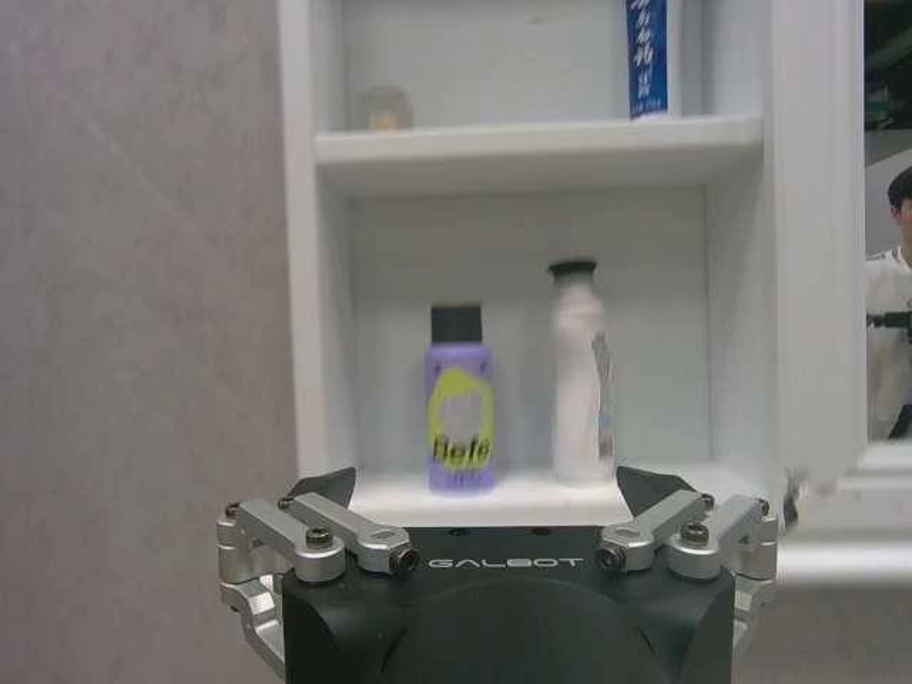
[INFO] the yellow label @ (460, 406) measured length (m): 0.064
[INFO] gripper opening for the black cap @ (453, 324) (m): 0.031
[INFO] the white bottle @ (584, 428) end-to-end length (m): 0.144
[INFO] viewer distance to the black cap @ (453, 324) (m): 0.361
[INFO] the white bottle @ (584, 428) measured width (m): 0.035
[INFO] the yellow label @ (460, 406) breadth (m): 0.040
